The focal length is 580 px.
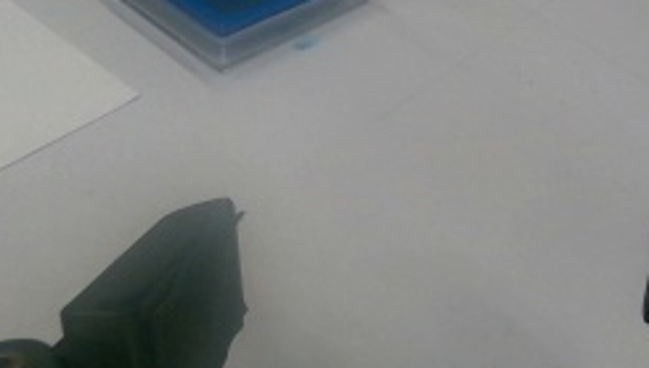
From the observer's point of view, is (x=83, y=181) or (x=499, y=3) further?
(x=499, y=3)

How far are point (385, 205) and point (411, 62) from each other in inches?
3.11

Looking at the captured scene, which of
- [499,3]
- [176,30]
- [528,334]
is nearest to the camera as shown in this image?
[528,334]

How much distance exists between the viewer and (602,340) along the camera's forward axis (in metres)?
0.157

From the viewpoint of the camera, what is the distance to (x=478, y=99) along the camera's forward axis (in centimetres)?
22.4

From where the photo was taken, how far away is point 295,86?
0.210m

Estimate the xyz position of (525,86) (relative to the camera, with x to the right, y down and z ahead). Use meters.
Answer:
(0.085, -0.041, 0.235)

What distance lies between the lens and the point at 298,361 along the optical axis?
140mm

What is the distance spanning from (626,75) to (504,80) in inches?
2.73

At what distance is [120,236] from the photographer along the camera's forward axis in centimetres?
15.7

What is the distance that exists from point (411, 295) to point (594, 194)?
0.289ft

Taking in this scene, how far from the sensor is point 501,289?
163mm

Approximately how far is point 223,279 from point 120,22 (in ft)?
0.504

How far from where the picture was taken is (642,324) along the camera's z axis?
0.533ft

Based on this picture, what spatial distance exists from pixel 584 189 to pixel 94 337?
17.8 cm

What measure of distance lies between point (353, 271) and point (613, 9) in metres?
0.235

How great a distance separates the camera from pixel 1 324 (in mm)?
137

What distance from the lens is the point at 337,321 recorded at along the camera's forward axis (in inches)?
5.88

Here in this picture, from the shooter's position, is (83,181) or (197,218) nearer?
(197,218)

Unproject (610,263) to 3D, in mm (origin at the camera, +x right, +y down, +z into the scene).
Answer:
(94, 26, 177)

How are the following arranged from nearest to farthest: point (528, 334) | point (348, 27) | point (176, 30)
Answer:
1. point (528, 334)
2. point (176, 30)
3. point (348, 27)

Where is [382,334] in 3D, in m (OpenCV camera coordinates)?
(0.015, 0.040, 0.148)

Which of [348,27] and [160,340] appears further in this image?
[348,27]
